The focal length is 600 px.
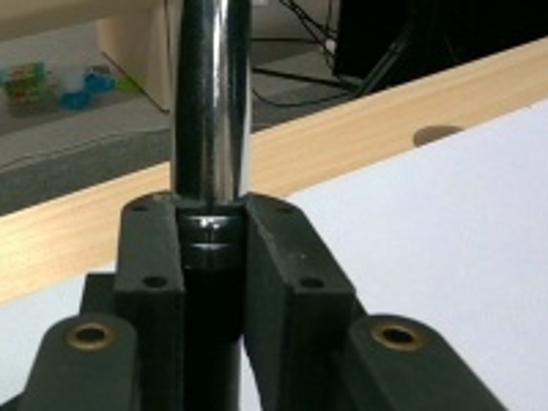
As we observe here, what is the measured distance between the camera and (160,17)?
1.57 metres

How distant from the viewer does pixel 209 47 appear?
8.5 cm

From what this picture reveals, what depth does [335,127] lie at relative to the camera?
1.468ft

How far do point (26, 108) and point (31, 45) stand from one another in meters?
0.43

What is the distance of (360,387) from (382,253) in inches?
9.93

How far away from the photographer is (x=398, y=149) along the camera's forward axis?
0.43m

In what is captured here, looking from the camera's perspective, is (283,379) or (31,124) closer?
(283,379)

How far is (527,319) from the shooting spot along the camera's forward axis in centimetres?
28.8

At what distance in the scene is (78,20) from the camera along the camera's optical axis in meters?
1.44

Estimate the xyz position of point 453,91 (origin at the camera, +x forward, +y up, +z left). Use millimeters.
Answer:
(495, 88, -135)

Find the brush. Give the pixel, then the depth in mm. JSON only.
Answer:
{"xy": [215, 80], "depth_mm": 86}

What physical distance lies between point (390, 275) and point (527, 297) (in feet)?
0.20

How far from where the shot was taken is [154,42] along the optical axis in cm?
164.5

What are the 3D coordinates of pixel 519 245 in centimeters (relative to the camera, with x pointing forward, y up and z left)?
(32.7, -2.0, -12.0)

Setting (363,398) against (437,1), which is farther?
(437,1)

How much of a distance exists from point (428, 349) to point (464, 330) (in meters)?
0.22

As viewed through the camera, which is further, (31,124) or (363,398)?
(31,124)

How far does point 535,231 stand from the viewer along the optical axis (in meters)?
0.34
